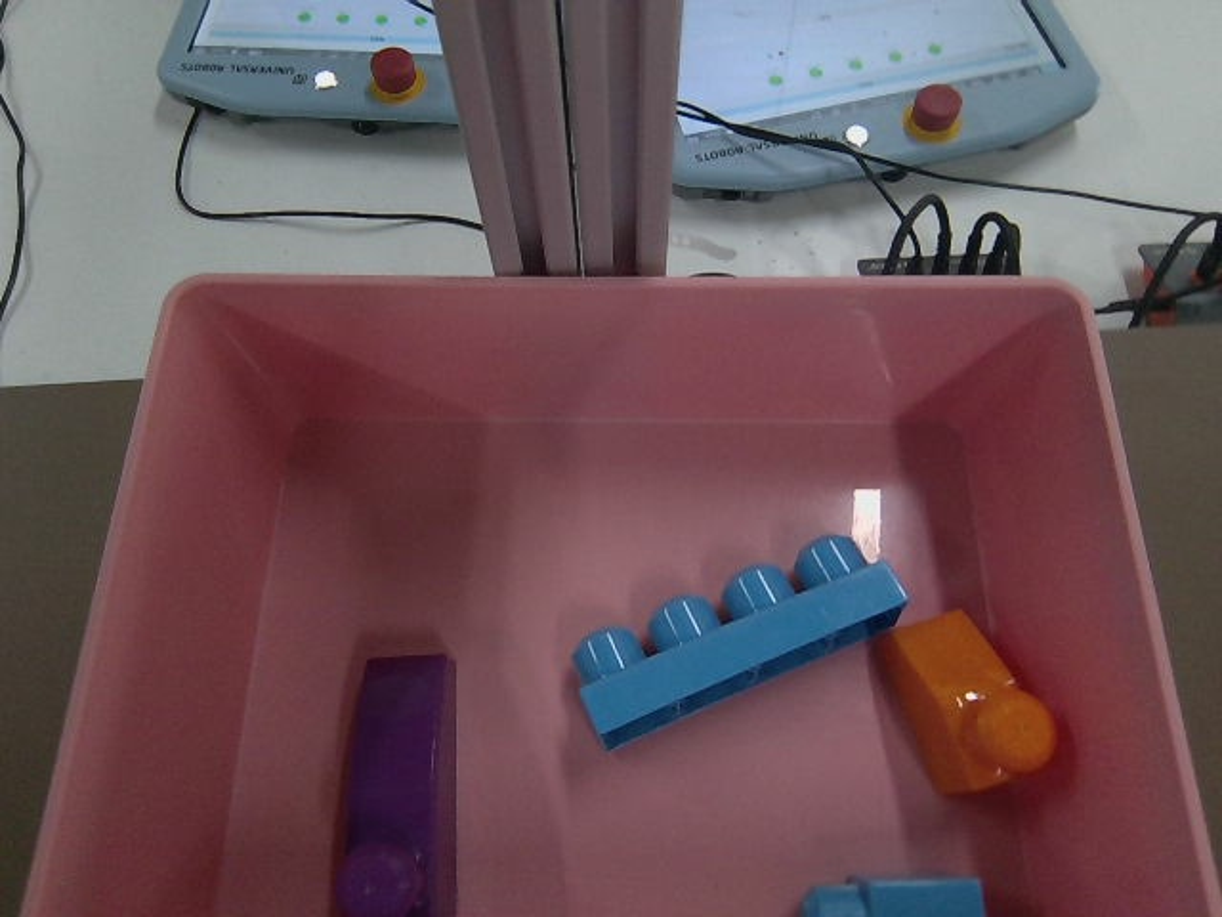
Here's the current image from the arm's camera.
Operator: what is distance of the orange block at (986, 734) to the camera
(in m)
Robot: 0.297 m
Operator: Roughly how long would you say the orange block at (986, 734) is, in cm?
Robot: 6.3 cm
